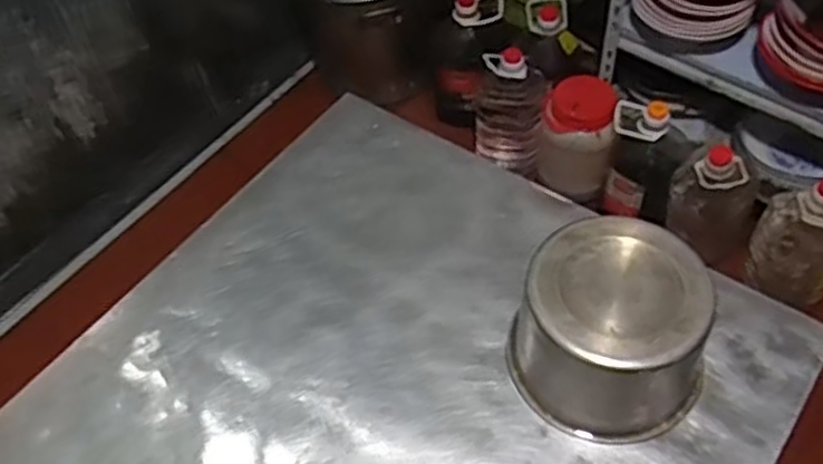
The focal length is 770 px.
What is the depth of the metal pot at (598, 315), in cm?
66.7
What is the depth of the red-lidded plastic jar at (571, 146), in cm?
175.8
